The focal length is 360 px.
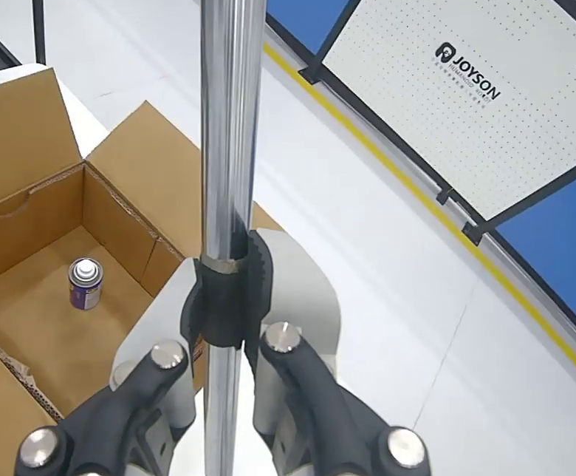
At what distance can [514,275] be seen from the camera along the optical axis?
242.0 centimetres

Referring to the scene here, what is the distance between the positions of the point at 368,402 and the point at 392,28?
2.030m

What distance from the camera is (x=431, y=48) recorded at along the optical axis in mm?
2108

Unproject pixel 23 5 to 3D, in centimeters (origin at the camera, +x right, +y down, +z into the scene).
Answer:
(-131.6, -117.1, 155.1)

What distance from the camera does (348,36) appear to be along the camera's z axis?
7.563 feet

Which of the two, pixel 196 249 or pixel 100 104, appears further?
pixel 100 104

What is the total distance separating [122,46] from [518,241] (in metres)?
2.560

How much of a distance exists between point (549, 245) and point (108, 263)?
251.3 cm

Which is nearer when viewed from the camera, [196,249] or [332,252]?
[196,249]

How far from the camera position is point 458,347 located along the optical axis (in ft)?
5.948

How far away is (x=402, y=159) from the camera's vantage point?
251.6 centimetres

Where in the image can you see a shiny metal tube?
(229,94)

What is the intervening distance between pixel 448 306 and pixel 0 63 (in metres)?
2.149

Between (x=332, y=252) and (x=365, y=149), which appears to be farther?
(x=365, y=149)

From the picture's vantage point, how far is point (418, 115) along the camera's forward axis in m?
2.333

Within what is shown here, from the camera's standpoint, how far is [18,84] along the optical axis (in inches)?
13.79

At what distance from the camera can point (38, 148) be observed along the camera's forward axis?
0.397 metres

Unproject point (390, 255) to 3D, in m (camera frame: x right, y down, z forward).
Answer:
(0.503, 0.115, 1.908)
